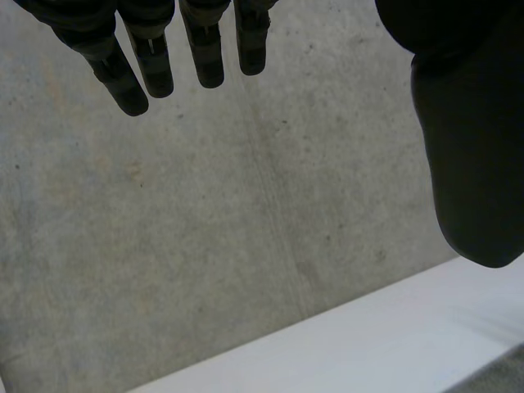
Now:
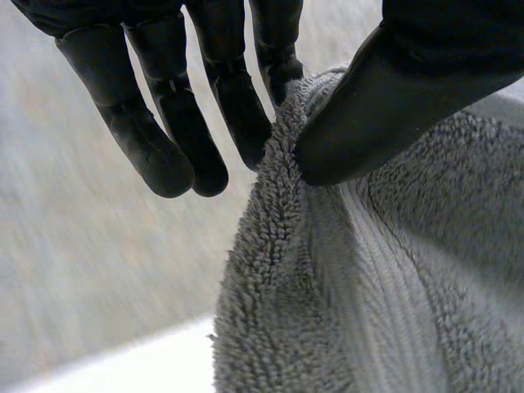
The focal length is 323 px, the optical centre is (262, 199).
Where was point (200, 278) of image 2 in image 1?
[199, 322]
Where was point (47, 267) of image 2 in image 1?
[72, 319]
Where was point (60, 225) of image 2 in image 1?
[80, 284]
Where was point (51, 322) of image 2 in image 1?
[78, 365]
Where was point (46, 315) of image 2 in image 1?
[73, 359]
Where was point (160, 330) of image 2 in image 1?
[167, 369]
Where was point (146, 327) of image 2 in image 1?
[156, 366]
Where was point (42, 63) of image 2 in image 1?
[60, 156]
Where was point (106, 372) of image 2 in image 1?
out of view
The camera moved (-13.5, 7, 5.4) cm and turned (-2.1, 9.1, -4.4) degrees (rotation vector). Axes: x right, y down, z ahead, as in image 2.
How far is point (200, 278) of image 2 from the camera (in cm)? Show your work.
Match in image 1: (199, 322)
Lens distortion: small
Without the rotation = (199, 322) rotated by (2.1, -9.1, 4.4) degrees = (136, 307)
Shift in x = 136 - 200 = -64 px
Pixels from centre = 136 - 262 = -126 px
Depth = (focal length * move right - pixels from centre * move ahead) / shift = (323 * (-13.5) - (-126) * 5.4) / (-64) = (-4360.5 - (-680.4)) / (-64) = -3680.1 / (-64) = 57.5 cm
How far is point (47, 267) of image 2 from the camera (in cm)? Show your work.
Match in image 1: (72, 319)
Lens distortion: small
Without the rotation = (72, 319) rotated by (2.1, -9.1, 4.4) degrees = (-11, 301)
Shift in x = -11 - 47 = -58 px
Pixels from centre = -11 - 262 = -273 px
Depth = (focal length * move right - pixels from centre * move ahead) / shift = (323 * (-13.5) - (-273) * 5.4) / (-58) = (-4360.5 - (-1474.2)) / (-58) = -2886.3 / (-58) = 49.8 cm
